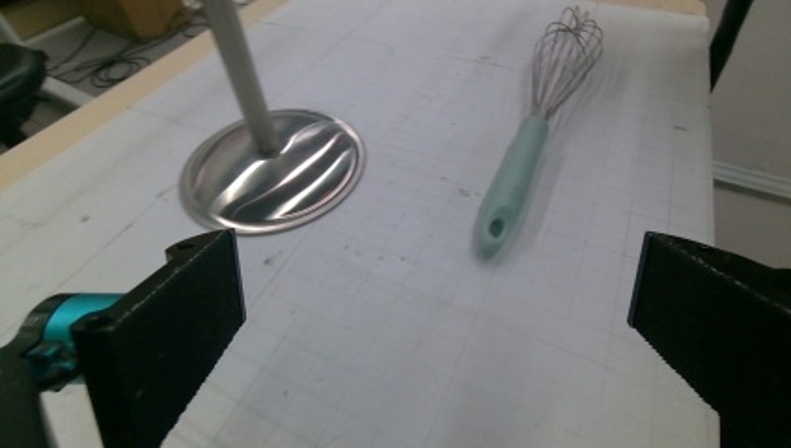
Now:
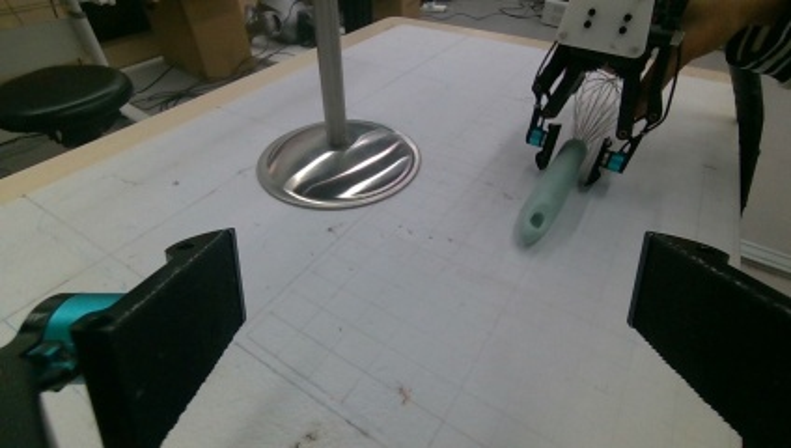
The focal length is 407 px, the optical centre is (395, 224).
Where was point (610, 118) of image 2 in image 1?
[573, 79]
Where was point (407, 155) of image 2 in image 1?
[349, 151]
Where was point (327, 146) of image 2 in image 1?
[255, 154]
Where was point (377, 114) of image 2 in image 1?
[314, 98]
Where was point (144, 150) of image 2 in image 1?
[43, 177]
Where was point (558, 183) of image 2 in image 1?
[518, 178]
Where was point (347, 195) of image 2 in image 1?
[284, 213]
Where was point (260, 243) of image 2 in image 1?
hidden
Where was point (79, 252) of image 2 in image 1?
out of view
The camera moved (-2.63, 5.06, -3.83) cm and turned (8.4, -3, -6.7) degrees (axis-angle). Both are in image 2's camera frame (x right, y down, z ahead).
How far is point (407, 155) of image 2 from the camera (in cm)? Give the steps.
In image 1: (349, 151)
Lens distortion: small
Corrected for the turn = (349, 151) rotated by (-8.4, 3, 6.7) degrees = (376, 208)
Shift in y = 208 - 155 = 53 px
Pixels from centre = 208 - 224 = -16 px
Depth = (focal length * move down - pixels from centre * move ahead) / shift = (407 * 5.06 - (-16) * (-3.83)) / 53 = (2059.42 - 61.28) / 53 = 1998.14 / 53 = 37.7 cm
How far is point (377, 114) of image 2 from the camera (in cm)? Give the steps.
In image 1: (314, 98)
Lens distortion: small
Corrected for the turn = (314, 98) rotated by (-8.4, 3, 6.7) degrees = (349, 155)
Shift in y = 155 - 114 = 41 px
Pixels from centre = 155 - 224 = -69 px
Depth = (focal length * move down - pixels from centre * move ahead) / shift = (407 * 5.06 - (-69) * (-3.83)) / 41 = (2059.42 - 264.27) / 41 = 1795.15 / 41 = 43.8 cm
